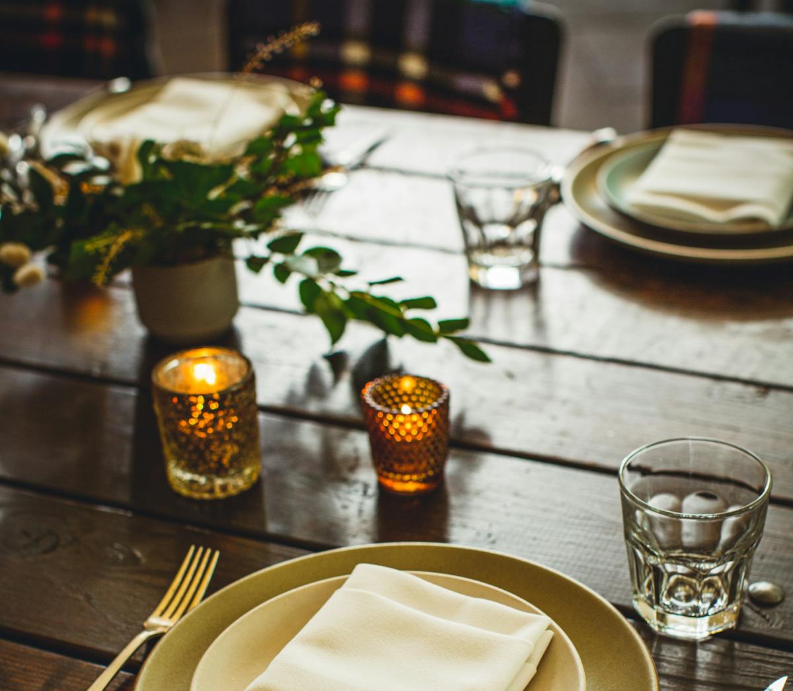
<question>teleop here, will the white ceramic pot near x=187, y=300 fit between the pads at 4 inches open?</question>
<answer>Yep</answer>
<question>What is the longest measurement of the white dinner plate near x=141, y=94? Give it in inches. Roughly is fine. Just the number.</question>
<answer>10</answer>
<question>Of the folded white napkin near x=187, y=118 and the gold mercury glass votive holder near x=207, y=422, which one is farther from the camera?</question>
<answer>folded white napkin</answer>
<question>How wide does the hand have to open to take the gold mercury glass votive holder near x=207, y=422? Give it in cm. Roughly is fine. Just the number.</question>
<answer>6</answer>
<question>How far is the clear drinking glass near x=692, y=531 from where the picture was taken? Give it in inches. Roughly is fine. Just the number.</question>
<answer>33</answer>
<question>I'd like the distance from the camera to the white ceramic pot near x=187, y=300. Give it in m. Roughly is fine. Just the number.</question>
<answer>1.07</answer>
